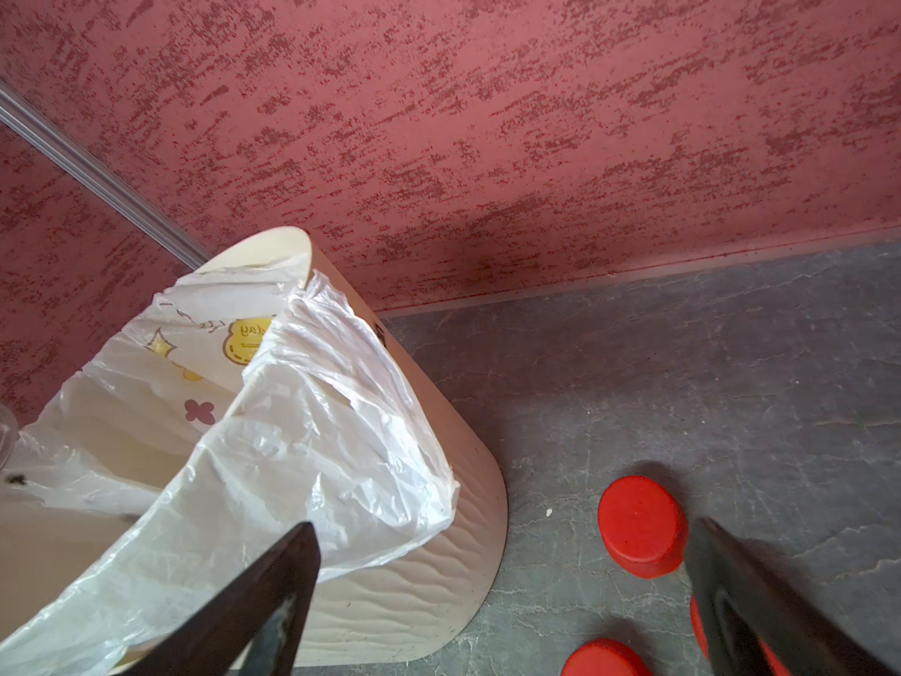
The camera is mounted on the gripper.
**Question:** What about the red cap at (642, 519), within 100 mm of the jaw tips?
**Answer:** no

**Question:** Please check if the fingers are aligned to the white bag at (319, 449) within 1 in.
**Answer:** no

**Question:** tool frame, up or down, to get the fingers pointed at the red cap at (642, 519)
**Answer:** down

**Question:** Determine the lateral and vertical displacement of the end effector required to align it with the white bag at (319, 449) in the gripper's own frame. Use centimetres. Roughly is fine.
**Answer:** 8 left and 4 down

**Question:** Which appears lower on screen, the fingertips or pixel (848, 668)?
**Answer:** pixel (848, 668)

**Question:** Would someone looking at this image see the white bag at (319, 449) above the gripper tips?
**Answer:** yes

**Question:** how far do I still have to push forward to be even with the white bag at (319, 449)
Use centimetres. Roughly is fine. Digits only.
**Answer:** 7

